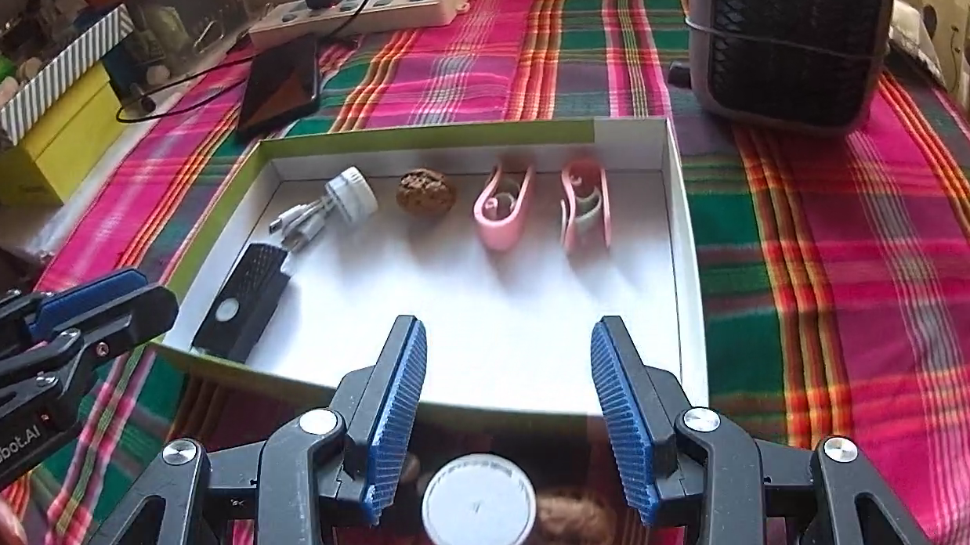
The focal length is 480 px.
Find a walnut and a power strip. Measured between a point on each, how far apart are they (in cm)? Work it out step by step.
Walnut: at (427, 193), depth: about 23.3 cm
Power strip: at (431, 1), depth: about 41.6 cm
Gap in the image plane: about 18.7 cm
Depth gap = 41.6 - 23.3 = 18.3 cm
Total distance = sqrt(gap in the image plane^2 + depth gap^2) = sqrt(18.7^2 + 18.3^2) = 26.2 cm
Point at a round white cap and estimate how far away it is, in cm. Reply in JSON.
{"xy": [479, 507], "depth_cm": 12.3}
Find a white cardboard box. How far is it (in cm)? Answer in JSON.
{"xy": [509, 319], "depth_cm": 20.2}
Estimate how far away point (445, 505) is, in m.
0.124
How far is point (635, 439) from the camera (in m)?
0.078
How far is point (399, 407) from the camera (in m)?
0.090
